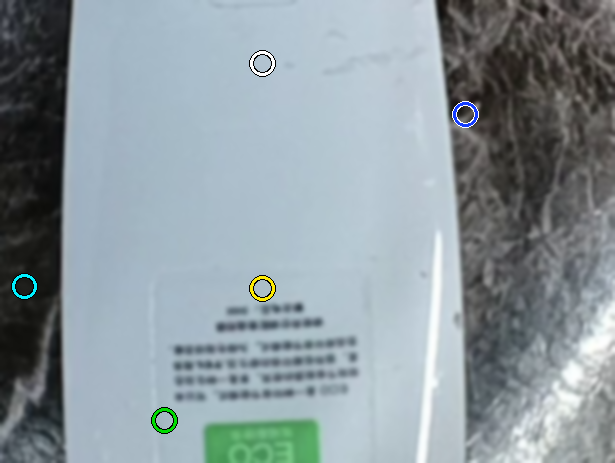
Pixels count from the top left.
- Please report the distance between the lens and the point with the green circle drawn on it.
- Measured from the camera, the point with the green circle drawn on it is 3.3 inches away.
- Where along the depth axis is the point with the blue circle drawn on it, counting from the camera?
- From where the picture was taken, the point with the blue circle drawn on it is about 4.3 inches away.
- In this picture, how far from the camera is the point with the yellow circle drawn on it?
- The estimated depth of the point with the yellow circle drawn on it from the camera is 3.4 inches.
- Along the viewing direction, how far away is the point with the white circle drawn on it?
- From where the picture was taken, the point with the white circle drawn on it is about 3.6 inches away.
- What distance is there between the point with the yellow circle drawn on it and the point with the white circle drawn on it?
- A string stretched from the point with the yellow circle drawn on it to the point with the white circle drawn on it would measure 1.2 inches.
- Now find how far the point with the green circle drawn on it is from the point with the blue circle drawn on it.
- The vector from the point with the blue circle drawn on it to the point with the green circle drawn on it has a length of 2.7 inches.
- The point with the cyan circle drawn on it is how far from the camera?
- The photo places the point with the cyan circle drawn on it at a depth of 4.0 inches.
